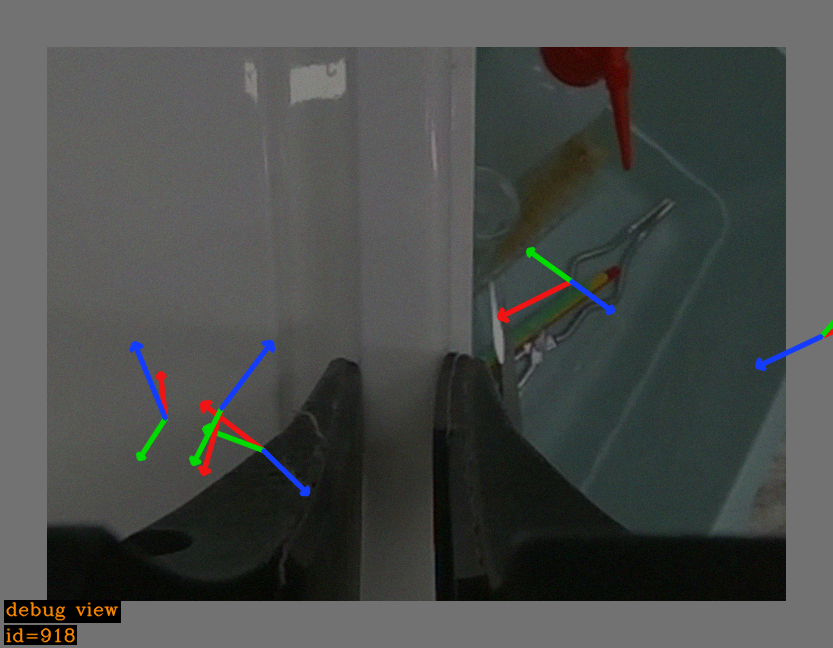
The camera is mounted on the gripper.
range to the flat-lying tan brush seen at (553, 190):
463mm
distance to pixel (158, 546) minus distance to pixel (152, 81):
-57mm
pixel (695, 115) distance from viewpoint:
426mm
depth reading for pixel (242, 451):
148mm
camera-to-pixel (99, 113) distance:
132mm
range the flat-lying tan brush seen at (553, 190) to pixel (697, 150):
80mm
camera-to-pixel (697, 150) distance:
447mm
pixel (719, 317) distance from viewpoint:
418mm
